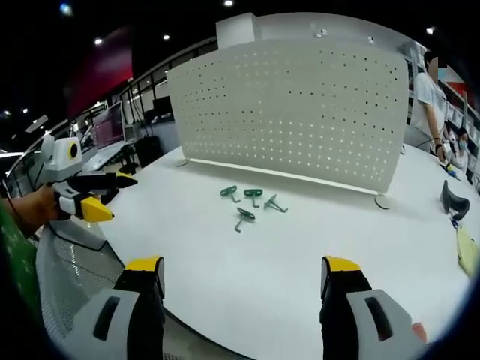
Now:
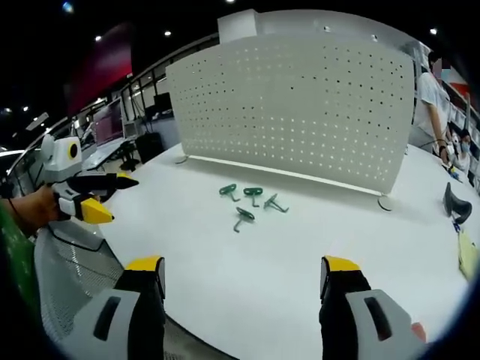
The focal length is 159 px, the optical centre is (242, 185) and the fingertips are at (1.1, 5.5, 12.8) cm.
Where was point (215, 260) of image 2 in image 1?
[217, 260]
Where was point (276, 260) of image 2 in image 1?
[276, 259]
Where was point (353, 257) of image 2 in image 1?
[353, 257]
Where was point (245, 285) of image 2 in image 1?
[247, 283]
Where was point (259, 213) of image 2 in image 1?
[259, 214]
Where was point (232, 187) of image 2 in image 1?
[232, 189]
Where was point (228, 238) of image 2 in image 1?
[229, 238]
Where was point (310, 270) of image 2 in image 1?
[310, 271]
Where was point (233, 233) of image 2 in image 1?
[234, 233]
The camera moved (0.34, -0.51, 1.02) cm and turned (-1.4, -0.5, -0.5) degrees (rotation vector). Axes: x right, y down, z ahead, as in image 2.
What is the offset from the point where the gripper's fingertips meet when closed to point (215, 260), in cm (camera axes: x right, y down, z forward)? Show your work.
In image 1: (217, 260)
Lens distortion: small
Corrected for the turn = (217, 260) rotated by (1.4, 0.5, 0.5) degrees = (218, 255)
Shift in y = 255 - 260 = -5 px, too small to triangulate
Estimated depth ≈ 23.7 cm
Right of the camera ≈ -4.5 cm
Down from the camera ≈ 12.4 cm
Offset = (right, down, depth) - fingertips = (-4.5, 12.4, 23.7) - (1.1, 5.5, 12.8) = (-5.6, 6.9, 10.9) cm
Between the fingers? no
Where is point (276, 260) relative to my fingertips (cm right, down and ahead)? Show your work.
In image 1: (276, 259)
Lens distortion: small
Corrected for the turn = (276, 259) rotated by (1.4, 0.5, 0.5) degrees = (276, 255)
Shift in y = 255 - 260 = -5 px, too small to triangulate
Estimated depth ≈ 22.7 cm
Right of the camera ≈ 5.3 cm
Down from the camera ≈ 12.0 cm
Offset = (right, down, depth) - fingertips = (5.3, 12.0, 22.7) - (1.1, 5.5, 12.8) = (4.2, 6.5, 9.9) cm
Between the fingers? no
